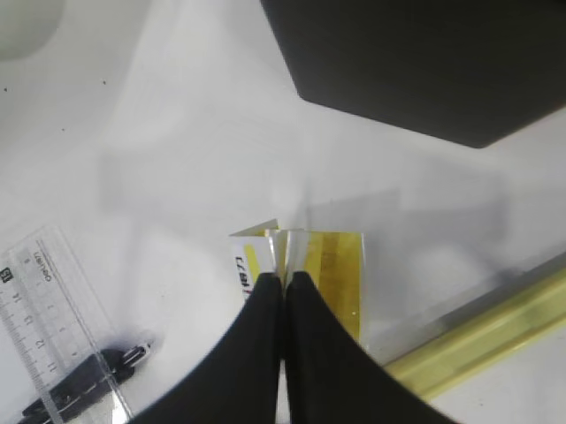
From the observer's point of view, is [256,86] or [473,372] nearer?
[473,372]

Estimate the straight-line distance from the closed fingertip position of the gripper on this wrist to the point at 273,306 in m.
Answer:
0.03

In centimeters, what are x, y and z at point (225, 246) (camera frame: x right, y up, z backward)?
(-2.3, -2.0, -16.8)

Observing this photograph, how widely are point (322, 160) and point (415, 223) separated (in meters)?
0.04

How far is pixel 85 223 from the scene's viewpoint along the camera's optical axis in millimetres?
178

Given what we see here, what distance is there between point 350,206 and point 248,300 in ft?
0.24

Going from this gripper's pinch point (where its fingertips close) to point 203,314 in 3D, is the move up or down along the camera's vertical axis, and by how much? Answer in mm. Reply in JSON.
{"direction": "down", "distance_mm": 21}

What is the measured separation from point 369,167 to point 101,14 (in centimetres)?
12.8

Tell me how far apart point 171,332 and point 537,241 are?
5.45 inches

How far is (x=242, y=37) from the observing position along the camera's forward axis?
0.564ft

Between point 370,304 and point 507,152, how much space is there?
73 millimetres

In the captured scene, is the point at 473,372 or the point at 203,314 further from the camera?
the point at 203,314

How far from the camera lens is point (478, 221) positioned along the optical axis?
0.508 feet

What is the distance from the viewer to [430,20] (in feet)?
0.25

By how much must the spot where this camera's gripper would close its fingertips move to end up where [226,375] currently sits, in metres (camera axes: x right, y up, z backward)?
(-0.008, -0.004, 0.050)

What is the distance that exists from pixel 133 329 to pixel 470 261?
13.0 centimetres

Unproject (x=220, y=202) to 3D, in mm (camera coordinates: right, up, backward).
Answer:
(-25, -3, -170)

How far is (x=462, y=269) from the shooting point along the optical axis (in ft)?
0.51

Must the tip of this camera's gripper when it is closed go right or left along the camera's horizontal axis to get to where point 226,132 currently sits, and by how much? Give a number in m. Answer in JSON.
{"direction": "left", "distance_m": 0.022}

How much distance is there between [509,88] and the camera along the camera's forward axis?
0.309 ft

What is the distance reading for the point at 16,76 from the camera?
7.36 inches

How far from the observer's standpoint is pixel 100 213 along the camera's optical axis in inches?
6.99

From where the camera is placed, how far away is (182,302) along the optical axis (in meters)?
0.17

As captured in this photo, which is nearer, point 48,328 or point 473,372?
point 473,372

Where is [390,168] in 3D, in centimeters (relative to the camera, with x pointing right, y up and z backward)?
(3.9, 1.0, -16.0)
